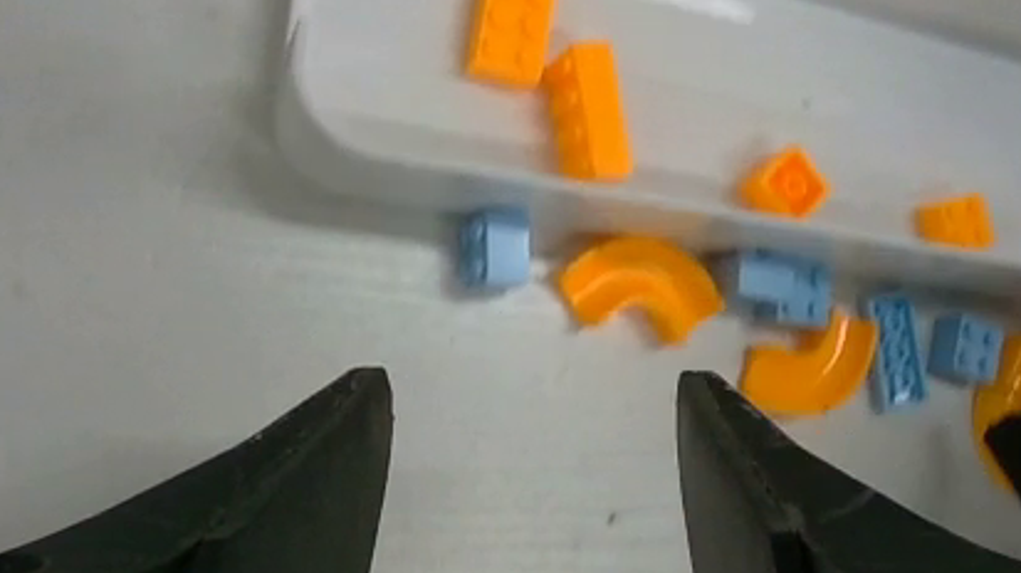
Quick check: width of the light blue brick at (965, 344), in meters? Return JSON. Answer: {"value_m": 0.021}
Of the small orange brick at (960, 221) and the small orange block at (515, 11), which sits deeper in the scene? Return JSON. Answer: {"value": "small orange brick"}
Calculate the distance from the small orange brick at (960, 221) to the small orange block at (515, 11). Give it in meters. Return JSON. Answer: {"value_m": 0.138}
